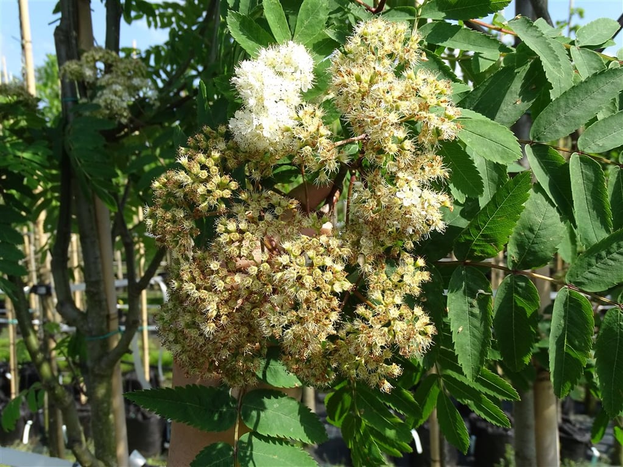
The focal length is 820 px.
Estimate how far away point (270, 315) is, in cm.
35.9
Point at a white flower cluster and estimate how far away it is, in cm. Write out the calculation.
Location: (270, 96)
Edges: (249, 151), (292, 42)
Size in pixels = sqrt((292 - 249)**2 + (151 - 42)**2) = 117 px
Real size ~ 5.3 cm
Distance from the camera = focal length * real size / size in pixels = 820 * 5.3 / 117 = 37.1 cm
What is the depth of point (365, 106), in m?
0.362
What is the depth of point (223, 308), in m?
0.367
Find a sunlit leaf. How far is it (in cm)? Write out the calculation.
Location: (569, 340)
Edges: (562, 397), (574, 290)
Size in pixels = sqrt((574 - 562)**2 + (397 - 290)**2) = 108 px
Real size ~ 5.0 cm
Distance from the camera = focal length * real size / size in pixels = 820 * 5.0 / 108 = 38.0 cm
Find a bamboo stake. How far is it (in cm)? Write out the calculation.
Location: (143, 303)
Edges: (139, 208), (148, 380)
Size in pixels = sqrt((148 - 139)**2 + (380 - 208)**2) = 172 px
Real size ~ 34.3 cm
Distance from the camera = focal length * real size / size in pixels = 820 * 34.3 / 172 = 163.5 cm
